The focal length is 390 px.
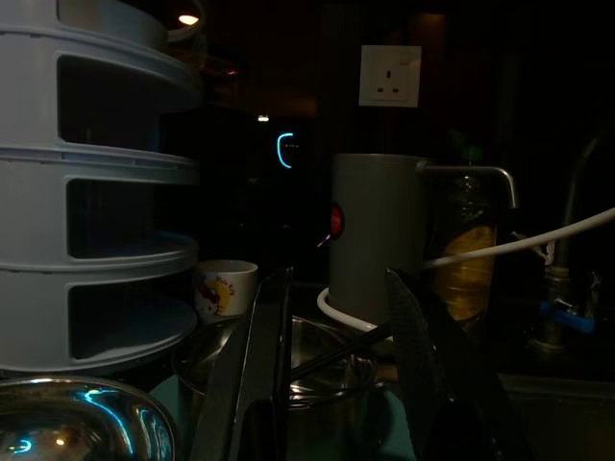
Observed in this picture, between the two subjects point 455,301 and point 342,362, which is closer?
point 342,362

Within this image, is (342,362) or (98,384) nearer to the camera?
(98,384)

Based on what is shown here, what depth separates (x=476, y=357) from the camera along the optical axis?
74 mm

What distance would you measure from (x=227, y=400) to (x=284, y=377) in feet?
0.044

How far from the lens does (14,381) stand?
21.4 cm

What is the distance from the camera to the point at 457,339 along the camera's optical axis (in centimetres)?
7.8

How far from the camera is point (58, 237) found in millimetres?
351

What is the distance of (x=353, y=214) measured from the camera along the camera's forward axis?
458 millimetres

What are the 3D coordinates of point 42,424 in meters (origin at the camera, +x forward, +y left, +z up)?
(0.203, 0.138, -0.106)

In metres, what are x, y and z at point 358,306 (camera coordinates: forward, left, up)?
(0.461, -0.062, -0.101)

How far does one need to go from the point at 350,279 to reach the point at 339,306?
39 mm

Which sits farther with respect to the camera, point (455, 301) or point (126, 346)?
point (455, 301)

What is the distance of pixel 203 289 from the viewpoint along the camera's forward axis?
1.674 feet

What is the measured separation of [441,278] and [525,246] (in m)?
0.123

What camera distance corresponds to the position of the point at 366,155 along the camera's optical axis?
44.6 cm

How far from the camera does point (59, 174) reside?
13.62 inches

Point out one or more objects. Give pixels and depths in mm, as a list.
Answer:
- pot [317, 376]: 310 mm

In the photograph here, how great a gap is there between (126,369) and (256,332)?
38.6cm
